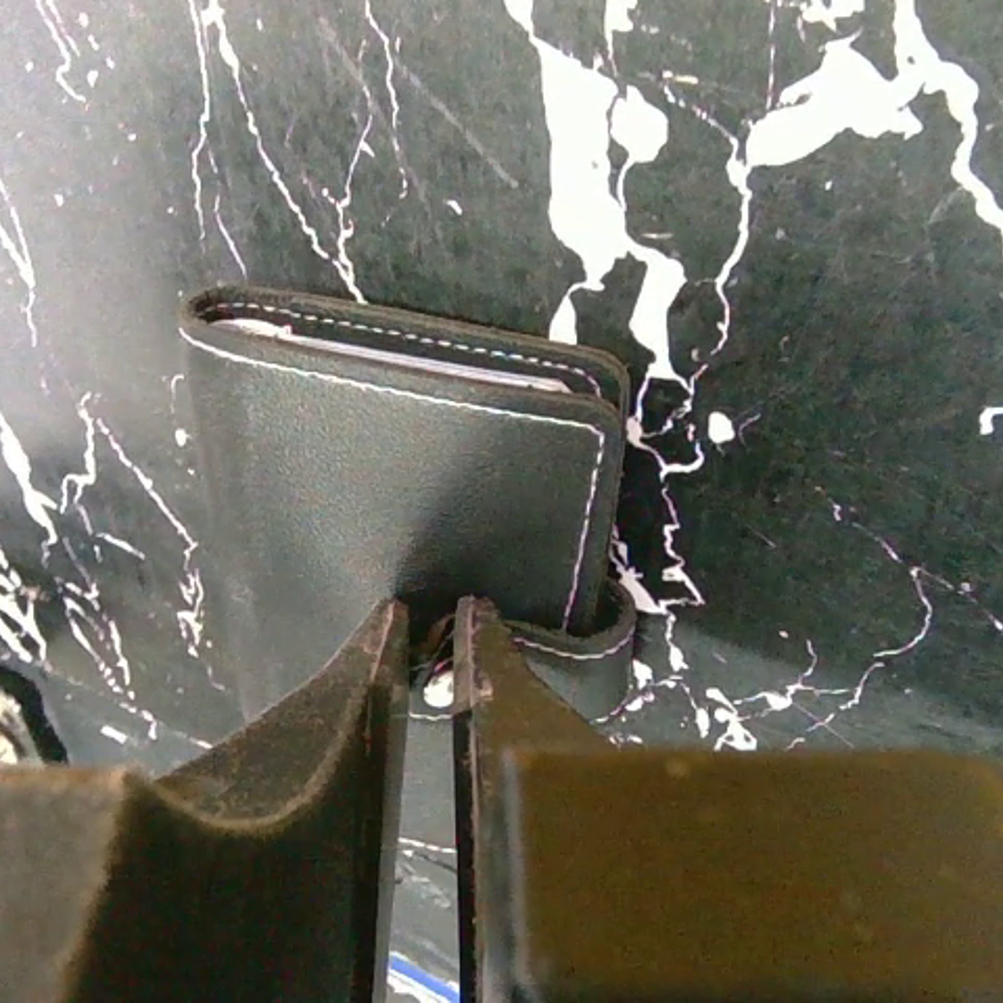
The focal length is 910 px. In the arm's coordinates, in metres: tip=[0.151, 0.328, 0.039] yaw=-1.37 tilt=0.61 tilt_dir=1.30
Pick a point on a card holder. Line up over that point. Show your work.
Card holder: pixel (406, 433)
Spot straight below the gripper: (504, 542)
Gap right in the picture ≈ -0.007 m
Gap up in the picture ≈ 0.029 m
Picture right, in the arm's axes = (cos(yaw), sin(yaw)) = (cos(-1.37), sin(-1.37)) = (0.199, -0.980)
Picture up, in the arm's axes = (-sin(yaw), cos(yaw)) = (0.980, 0.199)
Move = gap right · picture right + gap up · picture up = -0.007 · (0.199, -0.980) + 0.029 · (0.980, 0.199) = (0.027, 0.013) m
Target = tip + move = (0.151, 0.328) + (0.027, 0.013) = (0.178, 0.341) m
Length of the move = √(0.027² + 0.013²) = 0.030 m
Lined up before the move (within 0.02 m)? 0.030 ≥ 0.02, so no
